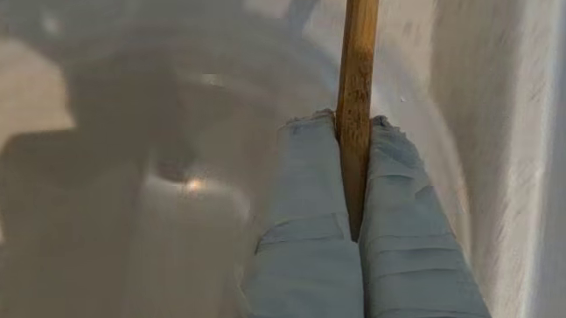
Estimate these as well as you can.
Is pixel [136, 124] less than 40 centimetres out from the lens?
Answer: yes
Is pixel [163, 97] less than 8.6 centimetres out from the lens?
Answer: no
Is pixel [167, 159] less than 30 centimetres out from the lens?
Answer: yes
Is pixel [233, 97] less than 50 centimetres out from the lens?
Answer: yes
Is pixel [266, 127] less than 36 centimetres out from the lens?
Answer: yes
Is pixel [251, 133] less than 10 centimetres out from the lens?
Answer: no
